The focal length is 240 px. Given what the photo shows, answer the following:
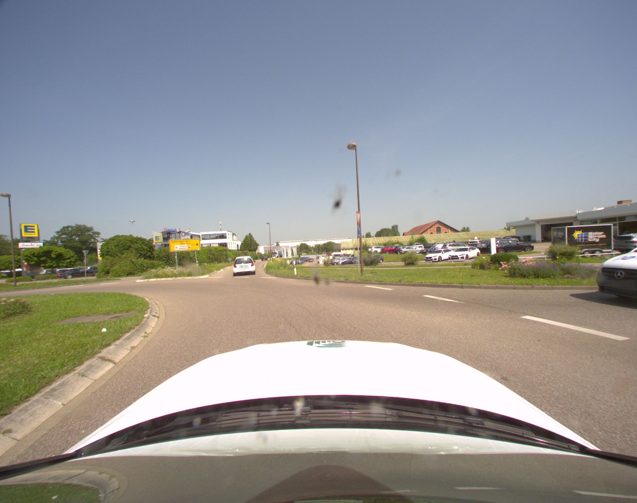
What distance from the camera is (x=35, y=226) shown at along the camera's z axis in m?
36.5

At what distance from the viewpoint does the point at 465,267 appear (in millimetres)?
16048

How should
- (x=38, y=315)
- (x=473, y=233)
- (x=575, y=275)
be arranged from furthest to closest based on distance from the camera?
(x=473, y=233), (x=575, y=275), (x=38, y=315)

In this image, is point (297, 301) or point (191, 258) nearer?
point (297, 301)

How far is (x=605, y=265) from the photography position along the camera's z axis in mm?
6146

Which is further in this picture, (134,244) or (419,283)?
(134,244)

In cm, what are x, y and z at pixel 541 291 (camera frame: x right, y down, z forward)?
(680, 129, 742)

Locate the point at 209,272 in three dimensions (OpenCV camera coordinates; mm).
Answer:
(-11457, 2189, 24157)

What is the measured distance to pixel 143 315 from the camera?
5853 millimetres

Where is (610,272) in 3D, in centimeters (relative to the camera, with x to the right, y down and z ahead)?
(717, 54, 594)

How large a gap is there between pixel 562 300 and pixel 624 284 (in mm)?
1150

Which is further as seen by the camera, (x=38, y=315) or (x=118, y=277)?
(x=118, y=277)

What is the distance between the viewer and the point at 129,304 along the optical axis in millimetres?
7440

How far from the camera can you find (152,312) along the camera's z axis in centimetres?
656

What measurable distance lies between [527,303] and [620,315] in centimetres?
149

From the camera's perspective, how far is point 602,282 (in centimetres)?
612

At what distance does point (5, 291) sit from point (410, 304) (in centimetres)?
3107

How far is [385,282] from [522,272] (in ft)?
18.2

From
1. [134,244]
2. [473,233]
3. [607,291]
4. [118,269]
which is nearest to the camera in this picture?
[607,291]

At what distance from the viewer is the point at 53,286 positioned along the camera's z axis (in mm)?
21558

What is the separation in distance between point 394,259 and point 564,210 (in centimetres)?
2935

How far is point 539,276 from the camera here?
947cm

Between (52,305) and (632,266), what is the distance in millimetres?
16590
